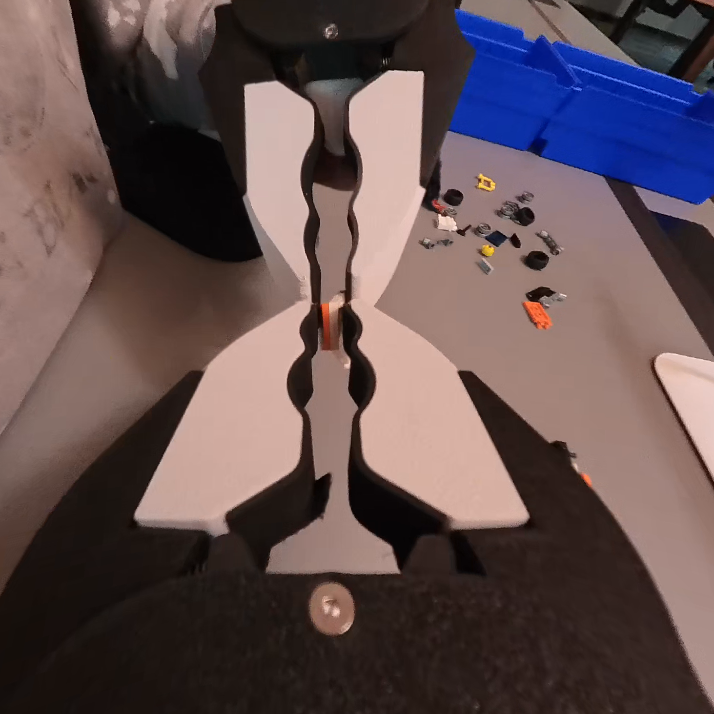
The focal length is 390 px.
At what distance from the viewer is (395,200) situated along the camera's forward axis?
137 mm

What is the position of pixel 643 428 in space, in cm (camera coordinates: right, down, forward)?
(22.2, 5.4, 32.8)

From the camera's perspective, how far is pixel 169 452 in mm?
73

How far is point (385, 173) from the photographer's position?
0.14 meters

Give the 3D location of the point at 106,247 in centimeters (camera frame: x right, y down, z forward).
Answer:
(-19.6, -8.6, 28.8)

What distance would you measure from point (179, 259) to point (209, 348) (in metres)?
0.09

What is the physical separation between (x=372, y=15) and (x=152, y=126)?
1.085ft

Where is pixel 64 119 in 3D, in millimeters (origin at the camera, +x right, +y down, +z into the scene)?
(-164, -133, 201)

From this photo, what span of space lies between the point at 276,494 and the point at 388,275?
0.10 meters

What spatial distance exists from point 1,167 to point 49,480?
153mm

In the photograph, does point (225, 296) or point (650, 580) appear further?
point (225, 296)

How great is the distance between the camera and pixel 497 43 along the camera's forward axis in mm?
631

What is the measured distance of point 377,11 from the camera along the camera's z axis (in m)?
0.13

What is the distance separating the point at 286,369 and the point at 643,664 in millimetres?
75

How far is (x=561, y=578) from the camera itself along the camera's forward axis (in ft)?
0.20

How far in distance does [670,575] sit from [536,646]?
0.948ft

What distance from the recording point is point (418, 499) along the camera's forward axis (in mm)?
69

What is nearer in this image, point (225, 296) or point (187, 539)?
point (187, 539)

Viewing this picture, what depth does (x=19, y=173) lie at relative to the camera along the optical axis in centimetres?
17.3

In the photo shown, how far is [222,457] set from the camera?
2.90 inches
